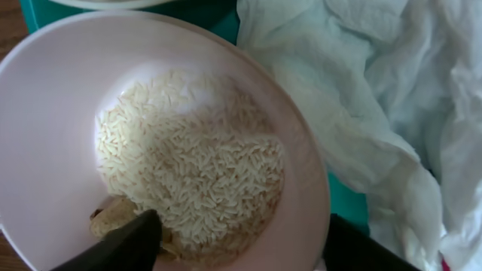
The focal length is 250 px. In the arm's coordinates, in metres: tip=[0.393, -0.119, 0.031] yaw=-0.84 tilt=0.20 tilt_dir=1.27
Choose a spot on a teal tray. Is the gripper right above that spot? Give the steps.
Teal tray: pixel (208, 13)
Spot straight below the gripper: (244, 198)
Gap right in the picture ≈ -0.018 m
Gap up in the picture ≈ 0.080 m
Picture right, in the arm's axes = (cos(yaw), sin(yaw)) = (cos(-0.84), sin(-0.84)) = (0.667, -0.745)
Picture up, in the arm's axes = (-sin(yaw), cos(yaw)) = (0.745, 0.667)
Move = gap right × picture right + gap up × picture up = -0.018 × (0.667, -0.745) + 0.080 × (0.745, 0.667) = (0.048, 0.067) m
Goal = tip + move = (0.393, -0.119) + (0.048, 0.067) = (0.441, -0.052) m
Length of the move = √(0.048² + 0.067²) = 0.082 m
Lined up (within 0.02 m)? 0.082 ≥ 0.02, so no
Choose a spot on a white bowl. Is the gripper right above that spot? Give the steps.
White bowl: pixel (74, 64)
Spot straight below the gripper: (244, 198)
Gap right in the picture ≈ -0.056 m
Gap up in the picture ≈ 0.059 m
Picture right, in the arm's axes = (cos(yaw), sin(yaw)) = (cos(-0.84), sin(-0.84)) = (0.667, -0.745)
Picture up, in the arm's axes = (-sin(yaw), cos(yaw)) = (0.745, 0.667)
Move = gap right × picture right + gap up × picture up = -0.056 × (0.667, -0.745) + 0.059 × (0.745, 0.667) = (0.007, 0.081) m
Goal = tip + move = (0.393, -0.119) + (0.007, 0.081) = (0.400, -0.038) m
Length of the move = √(0.007² + 0.081²) = 0.081 m
Lined up (within 0.02 m)? 0.081 ≥ 0.02, so no
